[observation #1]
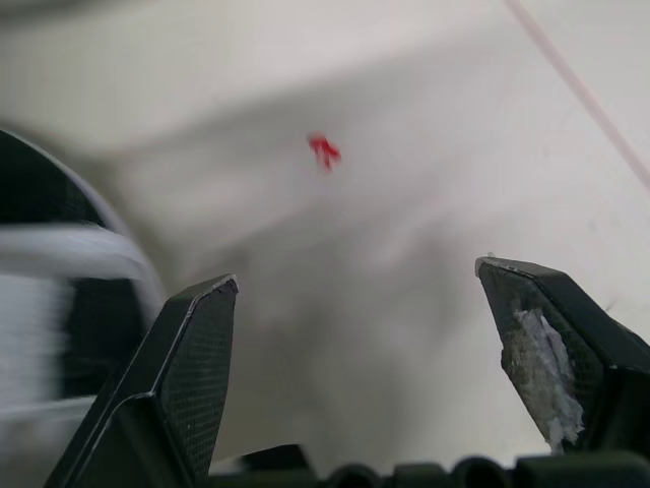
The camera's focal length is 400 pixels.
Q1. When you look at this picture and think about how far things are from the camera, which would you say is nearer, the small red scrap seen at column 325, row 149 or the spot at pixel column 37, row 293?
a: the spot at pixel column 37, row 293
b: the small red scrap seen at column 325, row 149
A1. a

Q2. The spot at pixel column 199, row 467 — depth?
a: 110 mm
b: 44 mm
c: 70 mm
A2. c

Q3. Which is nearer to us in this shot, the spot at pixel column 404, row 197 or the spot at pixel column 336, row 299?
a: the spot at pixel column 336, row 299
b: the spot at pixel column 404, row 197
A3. a

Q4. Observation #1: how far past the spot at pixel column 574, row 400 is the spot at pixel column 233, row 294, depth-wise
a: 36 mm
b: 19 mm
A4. a

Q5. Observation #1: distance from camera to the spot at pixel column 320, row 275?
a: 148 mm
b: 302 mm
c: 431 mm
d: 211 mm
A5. a

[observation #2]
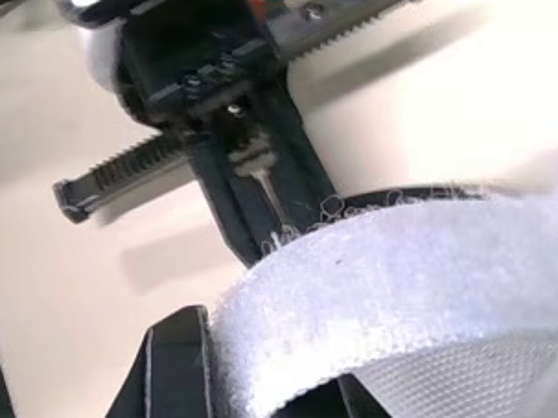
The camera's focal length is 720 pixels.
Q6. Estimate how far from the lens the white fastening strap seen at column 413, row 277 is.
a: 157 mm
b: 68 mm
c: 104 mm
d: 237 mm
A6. b

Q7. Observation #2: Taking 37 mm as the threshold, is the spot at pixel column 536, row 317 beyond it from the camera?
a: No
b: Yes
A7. b

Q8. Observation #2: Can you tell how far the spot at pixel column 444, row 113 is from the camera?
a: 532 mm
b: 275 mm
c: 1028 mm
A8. b

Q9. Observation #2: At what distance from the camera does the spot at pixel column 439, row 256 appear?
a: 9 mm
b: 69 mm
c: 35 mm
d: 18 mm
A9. b

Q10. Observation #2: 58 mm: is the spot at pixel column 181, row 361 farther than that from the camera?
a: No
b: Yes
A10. b

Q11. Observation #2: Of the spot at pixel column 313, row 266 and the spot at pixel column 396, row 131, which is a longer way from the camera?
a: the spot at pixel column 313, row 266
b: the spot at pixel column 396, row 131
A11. b

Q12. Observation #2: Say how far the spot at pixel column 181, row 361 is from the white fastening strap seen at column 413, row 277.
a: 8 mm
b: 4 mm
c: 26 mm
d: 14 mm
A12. c

